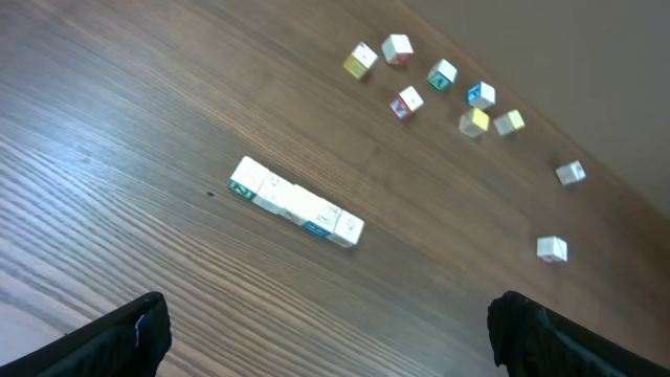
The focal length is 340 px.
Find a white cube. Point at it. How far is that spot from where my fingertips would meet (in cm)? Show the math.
Where the fingertips would meet: at (332, 309), depth ≈ 9.5 cm
White cube: at (552, 246), depth ≈ 52.0 cm
Ahead = object depth − fingertip depth = 52.0 − 9.5 = 42.5 cm
Right of the fingertips ≈ 33.4 cm
Down from the fingertips ≈ 5.4 cm
Total distance = √(ahead² + right² + down²) = √(42.5² + 33.4² + 5.4²) = 54.3 cm
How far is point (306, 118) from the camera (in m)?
0.426
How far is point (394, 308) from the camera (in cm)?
40.4
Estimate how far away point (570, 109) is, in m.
0.622
